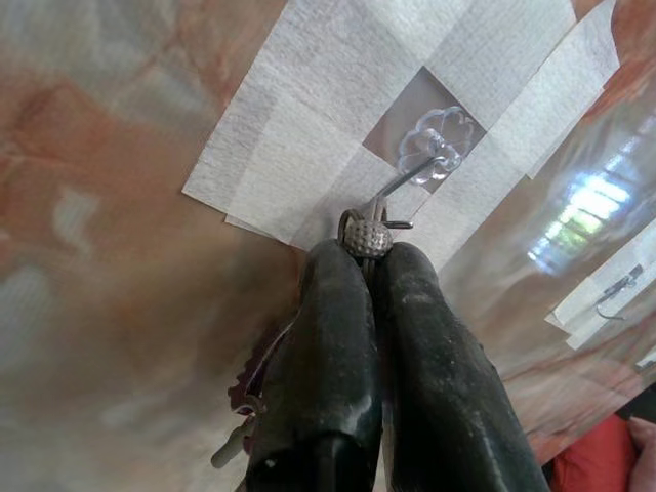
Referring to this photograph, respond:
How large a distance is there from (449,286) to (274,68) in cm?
11.0

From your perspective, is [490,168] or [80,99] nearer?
[80,99]

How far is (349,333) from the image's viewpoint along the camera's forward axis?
6.1 cm

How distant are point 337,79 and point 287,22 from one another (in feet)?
0.053

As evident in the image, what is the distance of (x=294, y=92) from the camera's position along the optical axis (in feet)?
0.283

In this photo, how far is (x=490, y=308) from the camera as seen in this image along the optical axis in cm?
18.6

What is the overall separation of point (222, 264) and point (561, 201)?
126 mm

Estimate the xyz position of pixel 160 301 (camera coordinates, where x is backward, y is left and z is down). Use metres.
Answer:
(-0.103, 0.042, 0.015)

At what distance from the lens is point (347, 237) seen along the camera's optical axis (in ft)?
0.348

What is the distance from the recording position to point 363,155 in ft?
0.338

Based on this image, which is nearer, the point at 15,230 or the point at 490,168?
the point at 15,230

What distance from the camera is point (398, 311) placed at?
0.071 m

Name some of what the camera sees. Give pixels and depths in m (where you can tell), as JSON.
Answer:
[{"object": "hook", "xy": [407, 177], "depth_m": 0.113}, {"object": "key ring", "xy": [365, 237]}]

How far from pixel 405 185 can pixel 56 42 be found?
0.271 feet

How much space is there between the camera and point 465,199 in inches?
5.01

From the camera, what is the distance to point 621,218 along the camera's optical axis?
188 millimetres

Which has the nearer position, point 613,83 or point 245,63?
point 245,63

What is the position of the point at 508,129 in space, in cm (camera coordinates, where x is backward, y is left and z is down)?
(-11.8, -5.2, -3.2)
